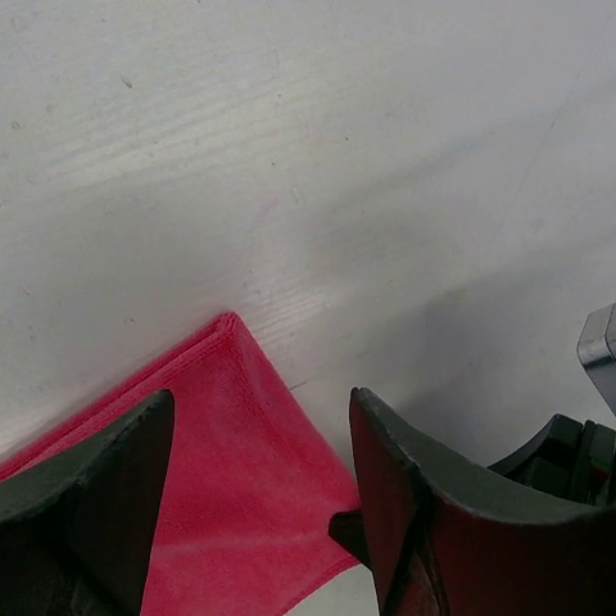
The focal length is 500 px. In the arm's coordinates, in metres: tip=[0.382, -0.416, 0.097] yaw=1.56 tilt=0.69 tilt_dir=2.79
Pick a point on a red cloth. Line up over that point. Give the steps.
Red cloth: at (258, 484)
Where the gripper would land: (228, 342)
Offset right in the picture ~ 0.013 m
Offset up in the picture ~ -0.066 m
Picture right, in the arm's axes = (cos(yaw), sin(yaw)) = (cos(1.56), sin(1.56)) = (0.011, 1.000)
Picture up, in the arm's axes = (-sin(yaw), cos(yaw)) = (-1.000, 0.011)
Move = offset right * picture right + offset up * picture up = 0.013 * (0.011, 1.000) + (-0.066) * (-1.000, 0.011) = (0.066, 0.012) m
New position = tip + move = (0.382, -0.416) + (0.066, 0.012) = (0.448, -0.404) m
Length of the move = sqrt(0.066**2 + 0.012**2) = 0.067 m
Already lined up (within 0.02 m)? 0.067 >= 0.02, so no
